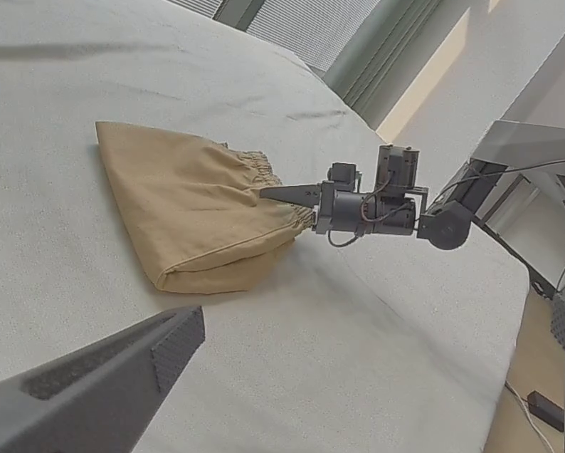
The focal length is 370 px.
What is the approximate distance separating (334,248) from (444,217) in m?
0.221

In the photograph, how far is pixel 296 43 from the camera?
1735 mm

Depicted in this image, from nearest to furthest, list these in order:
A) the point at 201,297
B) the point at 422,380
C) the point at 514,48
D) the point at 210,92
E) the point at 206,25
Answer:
the point at 201,297
the point at 422,380
the point at 210,92
the point at 206,25
the point at 514,48

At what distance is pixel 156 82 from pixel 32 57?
0.243 m

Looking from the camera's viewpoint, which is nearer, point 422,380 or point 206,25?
point 422,380

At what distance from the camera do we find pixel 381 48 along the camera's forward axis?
1.935 metres

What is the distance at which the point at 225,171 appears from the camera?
1.683 ft

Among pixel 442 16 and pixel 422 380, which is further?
pixel 442 16

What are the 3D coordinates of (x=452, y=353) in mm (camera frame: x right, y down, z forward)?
(264, 221, 569)

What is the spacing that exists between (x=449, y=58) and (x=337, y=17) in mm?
759

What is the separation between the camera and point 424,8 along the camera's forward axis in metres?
1.778

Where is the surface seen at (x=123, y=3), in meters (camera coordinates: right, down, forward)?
(-0.465, -0.567, 0.872)

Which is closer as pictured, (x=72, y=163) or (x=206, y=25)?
(x=72, y=163)

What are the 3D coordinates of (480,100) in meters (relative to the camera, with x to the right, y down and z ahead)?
(1.140, -0.695, 1.838)

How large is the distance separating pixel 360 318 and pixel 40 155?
45.8 cm

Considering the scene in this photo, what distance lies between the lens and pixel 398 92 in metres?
2.123

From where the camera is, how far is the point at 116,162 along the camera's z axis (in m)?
0.441

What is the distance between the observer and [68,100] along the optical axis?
0.493 m

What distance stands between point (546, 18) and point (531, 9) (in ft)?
0.347

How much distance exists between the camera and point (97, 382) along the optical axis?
0.067 metres

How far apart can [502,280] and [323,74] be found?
155.9 cm

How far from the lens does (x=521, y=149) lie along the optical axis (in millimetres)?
383

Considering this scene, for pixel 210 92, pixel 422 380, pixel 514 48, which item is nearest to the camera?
pixel 422 380
